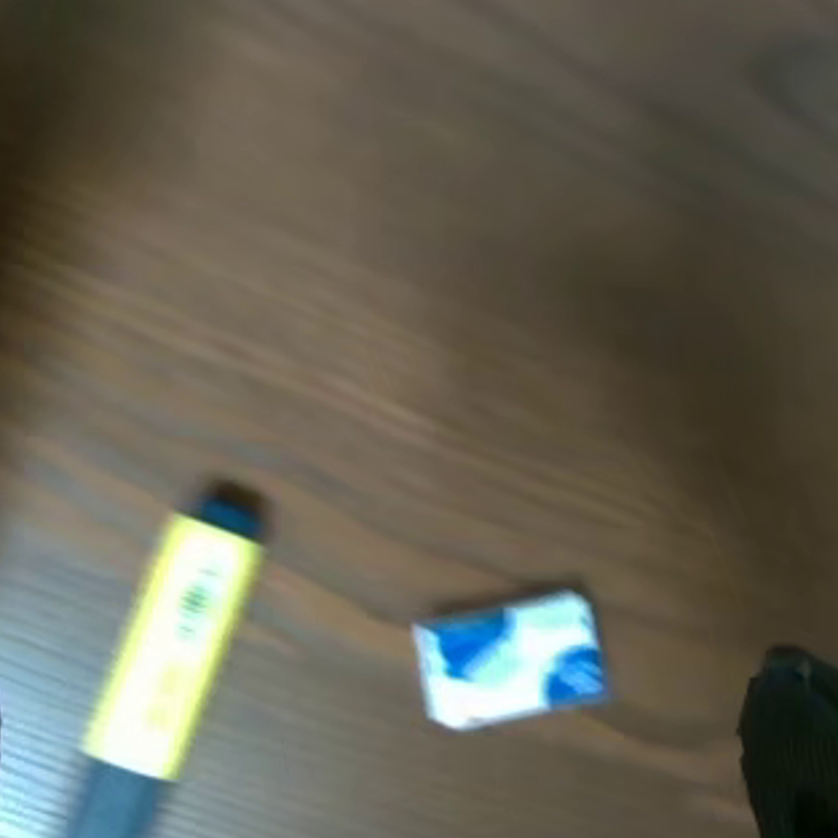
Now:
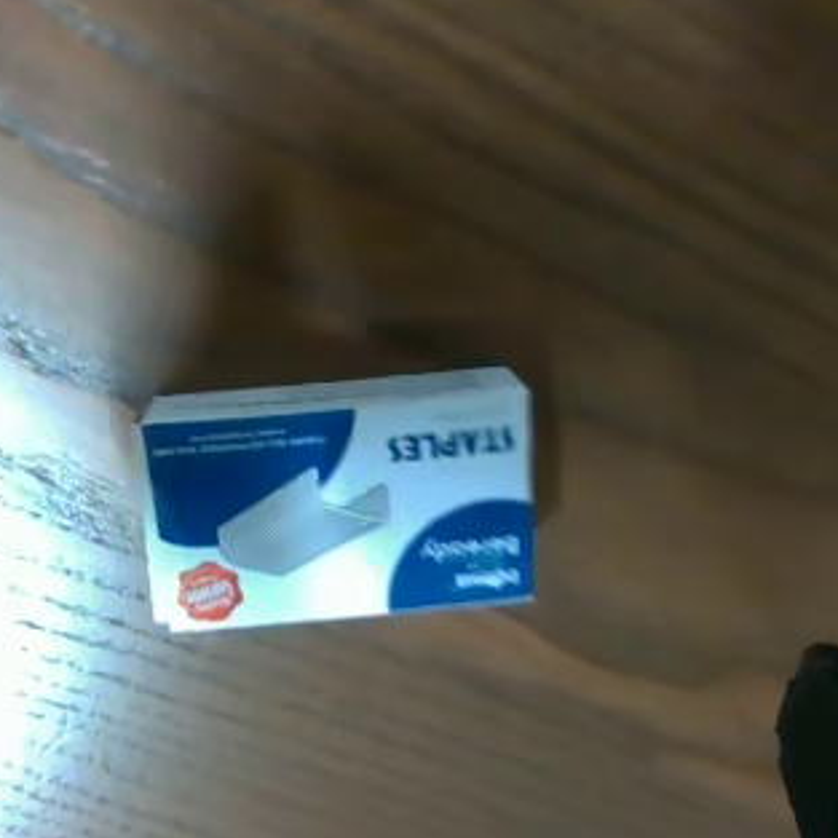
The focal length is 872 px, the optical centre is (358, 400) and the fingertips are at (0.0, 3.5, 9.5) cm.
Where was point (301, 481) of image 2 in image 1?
[495, 644]
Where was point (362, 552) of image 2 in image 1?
[528, 676]
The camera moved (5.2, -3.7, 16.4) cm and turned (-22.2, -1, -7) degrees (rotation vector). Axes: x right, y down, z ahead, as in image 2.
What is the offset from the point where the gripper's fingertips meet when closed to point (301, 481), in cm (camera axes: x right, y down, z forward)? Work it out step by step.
In image 1: (495, 644)
Lens distortion: small
Without the rotation = (495, 644) rotated by (22.2, 1, 7) degrees = (496, 316)
Disparity in x = 496 - 301 = 195 px
Pixels from centre = 496 - 358 = 138 px
Depth = (focal length * move right - pixels from centre * move ahead) / disparity = (872 * 5.2 - 138 * 16.4) / 195 = (4534.4 - 2263.2) / 195 = 2271.2 / 195 = 11.6 cm
Right of the camera = (x - centre x) * depth / focal length = (301 - 358) * 11.6 / 872 = -0.8 cm
Down from the camera = (y - centre y) * depth / focal length = (481 - 400) * 11.6 / 872 = 1.1 cm
From the fingertips = (right, down, depth) - fingertips = (-0.8, 1.1, 11.6) - (0.0, 3.5, 9.5) = (-0.8, -2.4, 2.1) cm
If I closed now, would that point be between the fingertips? no
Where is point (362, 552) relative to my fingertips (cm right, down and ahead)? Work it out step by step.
In image 1: (528, 676)
Lens distortion: small
Without the rotation = (528, 676) rotated by (22.2, 1, 7) degrees = (522, 349)
Disparity in y = 349 - 552 = -203 px
Pixels from centre = 349 - 400 = -51 px
Depth = (focal length * move down - pixels from centre * move ahead) / disparity = (872 * (-3.7) - (-51) * 16.4) / (-203) = (-3226.4 - (-836.4)) / (-203) = -2390 / (-203) = 11.8 cm
Right of the camera = (x - centre x) * depth / focal length = (362 - 358) * 11.8 / 872 = 0.1 cm
Down from the camera = (y - centre y) * depth / focal length = (552 - 400) * 11.8 / 872 = 2.1 cm
From the fingertips = (right, down, depth) - fingertips = (0.1, 2.1, 11.8) - (0.0, 3.5, 9.5) = (0.1, -1.4, 2.3) cm
If I closed now, would that point be between the fingertips? no
